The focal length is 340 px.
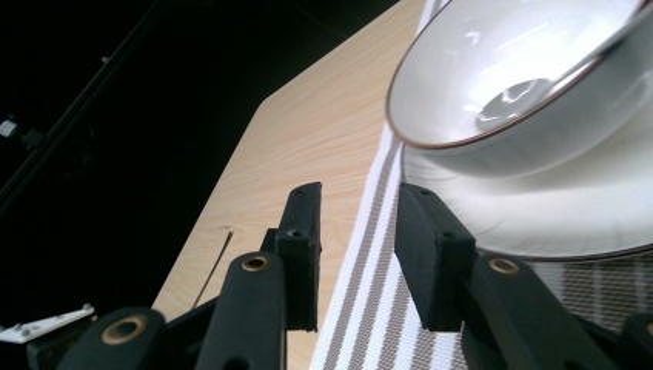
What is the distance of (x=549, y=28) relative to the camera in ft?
0.541

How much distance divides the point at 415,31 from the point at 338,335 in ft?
1.070

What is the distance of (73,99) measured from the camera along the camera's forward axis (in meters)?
1.027

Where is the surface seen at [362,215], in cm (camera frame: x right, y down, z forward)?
(3.0, 2.5, 27.6)

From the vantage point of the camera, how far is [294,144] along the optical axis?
1.576ft

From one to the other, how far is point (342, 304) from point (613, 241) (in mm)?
164

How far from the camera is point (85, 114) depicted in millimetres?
1052

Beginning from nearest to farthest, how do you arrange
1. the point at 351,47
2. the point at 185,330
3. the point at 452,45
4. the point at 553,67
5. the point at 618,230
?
the point at 185,330 < the point at 618,230 < the point at 553,67 < the point at 452,45 < the point at 351,47

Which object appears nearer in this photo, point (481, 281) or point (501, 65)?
point (481, 281)

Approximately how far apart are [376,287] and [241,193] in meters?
0.376

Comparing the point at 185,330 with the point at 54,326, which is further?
the point at 54,326

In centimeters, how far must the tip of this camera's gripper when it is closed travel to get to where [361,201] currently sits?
17.7

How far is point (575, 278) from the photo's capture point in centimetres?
14.2

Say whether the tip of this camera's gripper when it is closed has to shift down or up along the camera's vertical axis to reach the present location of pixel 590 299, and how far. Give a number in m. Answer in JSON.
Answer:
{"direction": "down", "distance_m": 0.040}

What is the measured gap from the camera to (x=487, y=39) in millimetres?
185

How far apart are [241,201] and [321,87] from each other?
0.720ft

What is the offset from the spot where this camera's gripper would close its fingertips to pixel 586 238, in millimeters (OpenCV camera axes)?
(94, 15, 19)

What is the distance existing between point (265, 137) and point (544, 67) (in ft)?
1.625

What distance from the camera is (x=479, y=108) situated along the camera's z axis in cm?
18.7

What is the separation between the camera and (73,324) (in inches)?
14.52

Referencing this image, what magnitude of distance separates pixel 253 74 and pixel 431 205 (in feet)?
4.810

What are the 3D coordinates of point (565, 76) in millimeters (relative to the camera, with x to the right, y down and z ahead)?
(80, -36, 111)

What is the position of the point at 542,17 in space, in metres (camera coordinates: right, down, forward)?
(0.108, -0.083, 0.166)

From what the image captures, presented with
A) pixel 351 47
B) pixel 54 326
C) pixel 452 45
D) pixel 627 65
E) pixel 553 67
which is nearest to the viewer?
pixel 627 65

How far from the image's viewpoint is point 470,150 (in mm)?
131

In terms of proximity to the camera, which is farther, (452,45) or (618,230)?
(452,45)

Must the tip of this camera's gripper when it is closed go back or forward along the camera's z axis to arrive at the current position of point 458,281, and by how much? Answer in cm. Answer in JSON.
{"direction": "back", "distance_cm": 3.9}
